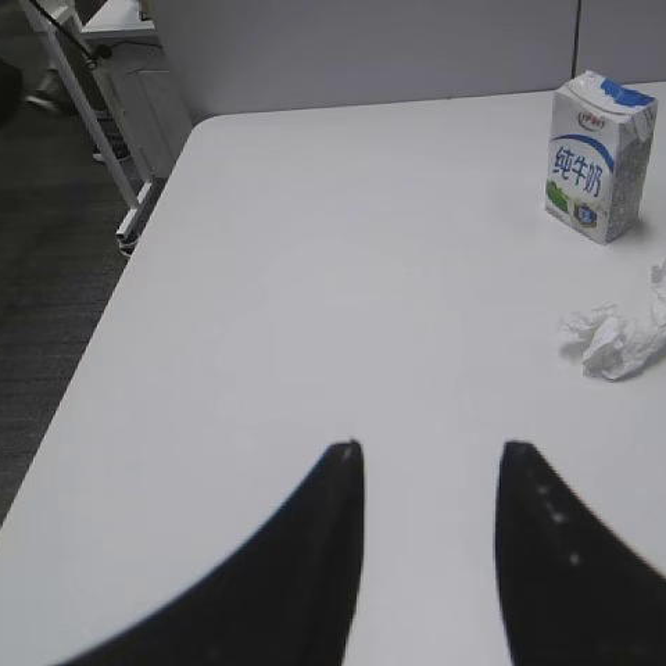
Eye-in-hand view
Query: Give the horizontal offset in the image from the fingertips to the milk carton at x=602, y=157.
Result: right by 12.4 cm
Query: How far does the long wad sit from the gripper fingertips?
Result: 37.0 cm
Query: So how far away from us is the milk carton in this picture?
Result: 46.5 cm
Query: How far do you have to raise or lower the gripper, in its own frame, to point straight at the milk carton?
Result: up by 0.3 cm
